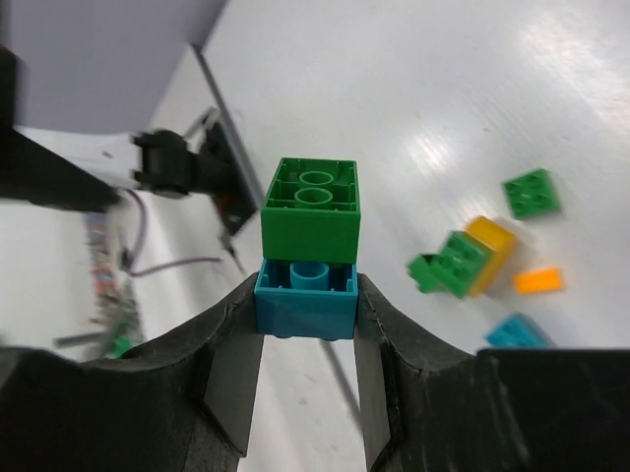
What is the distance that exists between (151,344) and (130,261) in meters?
0.950

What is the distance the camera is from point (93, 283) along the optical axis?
2100 mm

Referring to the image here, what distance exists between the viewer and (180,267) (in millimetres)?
755

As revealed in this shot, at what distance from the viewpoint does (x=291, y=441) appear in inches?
20.47

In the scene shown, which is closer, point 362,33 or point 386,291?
point 386,291

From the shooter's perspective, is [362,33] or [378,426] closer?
[378,426]

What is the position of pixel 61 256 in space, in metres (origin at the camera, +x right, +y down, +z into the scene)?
(-1.415, 0.120, 2.071)

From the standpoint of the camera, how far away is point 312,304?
11.9 cm

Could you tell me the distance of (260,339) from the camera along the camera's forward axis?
13.2 cm

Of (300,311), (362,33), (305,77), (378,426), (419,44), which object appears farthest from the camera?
(305,77)

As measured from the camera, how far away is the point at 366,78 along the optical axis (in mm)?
434

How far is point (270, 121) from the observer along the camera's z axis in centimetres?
55.7

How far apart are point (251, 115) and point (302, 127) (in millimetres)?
123

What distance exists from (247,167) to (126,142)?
171 millimetres

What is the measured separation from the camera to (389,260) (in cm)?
40.9

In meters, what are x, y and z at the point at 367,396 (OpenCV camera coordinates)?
(0.010, 0.038, 0.090)

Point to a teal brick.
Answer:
(305, 295)

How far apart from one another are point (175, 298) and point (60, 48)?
0.480 meters
